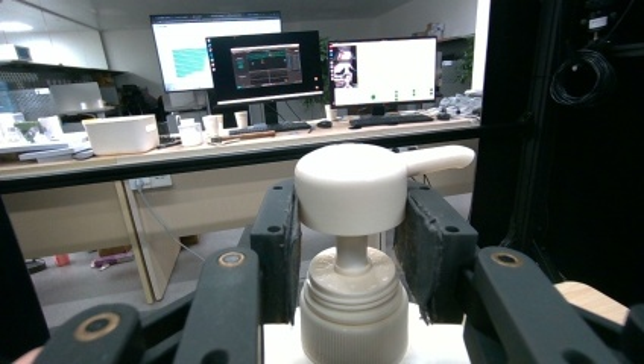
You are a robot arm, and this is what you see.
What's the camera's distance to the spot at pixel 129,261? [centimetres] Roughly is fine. 200 cm
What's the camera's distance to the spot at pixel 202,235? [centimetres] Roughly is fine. 231 cm
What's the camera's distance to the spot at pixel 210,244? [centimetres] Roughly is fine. 218 cm
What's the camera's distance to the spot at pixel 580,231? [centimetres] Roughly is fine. 128 cm
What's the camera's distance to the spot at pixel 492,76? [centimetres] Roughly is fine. 125 cm
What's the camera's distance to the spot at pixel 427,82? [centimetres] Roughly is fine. 195 cm
